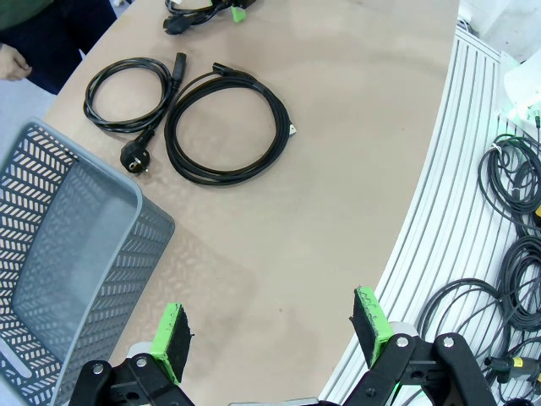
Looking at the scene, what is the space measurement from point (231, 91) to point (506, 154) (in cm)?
62.1

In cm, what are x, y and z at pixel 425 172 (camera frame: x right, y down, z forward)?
(30.0, -9.1, 55.5)

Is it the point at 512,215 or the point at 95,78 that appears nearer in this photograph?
the point at 95,78

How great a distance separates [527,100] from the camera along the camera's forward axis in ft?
1.797

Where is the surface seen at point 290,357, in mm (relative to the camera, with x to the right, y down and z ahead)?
(19, 173, 351)

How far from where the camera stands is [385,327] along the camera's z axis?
0.334 feet

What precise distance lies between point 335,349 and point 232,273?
160 mm

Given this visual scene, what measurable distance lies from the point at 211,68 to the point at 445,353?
1.497ft

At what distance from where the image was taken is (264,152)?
15.52 inches

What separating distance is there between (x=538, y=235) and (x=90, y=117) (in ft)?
3.027

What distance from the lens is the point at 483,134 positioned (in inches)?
22.54

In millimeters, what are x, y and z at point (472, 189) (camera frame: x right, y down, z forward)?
(416, -61, 551)

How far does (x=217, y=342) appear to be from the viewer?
1.159 feet

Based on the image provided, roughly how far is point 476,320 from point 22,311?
0.824m

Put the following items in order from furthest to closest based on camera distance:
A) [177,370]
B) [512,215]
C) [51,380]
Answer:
[512,215], [51,380], [177,370]

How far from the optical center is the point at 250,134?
398 millimetres

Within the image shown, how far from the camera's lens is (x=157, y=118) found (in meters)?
0.391

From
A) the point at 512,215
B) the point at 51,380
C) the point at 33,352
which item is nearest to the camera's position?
the point at 51,380

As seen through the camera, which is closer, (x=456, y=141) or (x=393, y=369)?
(x=393, y=369)

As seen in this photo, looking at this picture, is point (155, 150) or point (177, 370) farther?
point (155, 150)

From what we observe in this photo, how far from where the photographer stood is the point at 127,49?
0.427m

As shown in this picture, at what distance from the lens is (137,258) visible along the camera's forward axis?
30.0 cm
